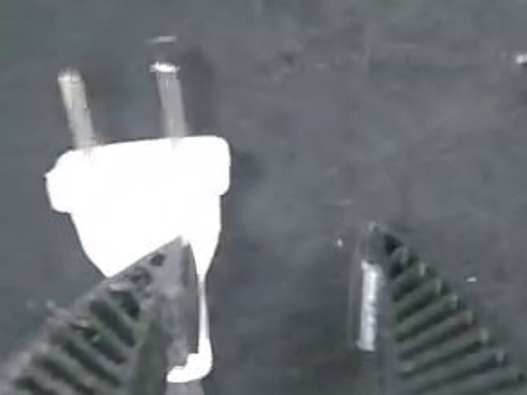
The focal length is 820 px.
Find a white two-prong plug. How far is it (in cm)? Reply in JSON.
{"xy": [143, 193], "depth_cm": 12.4}
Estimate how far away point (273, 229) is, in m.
0.130
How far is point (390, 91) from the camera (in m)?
0.123
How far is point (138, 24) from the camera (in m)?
0.117
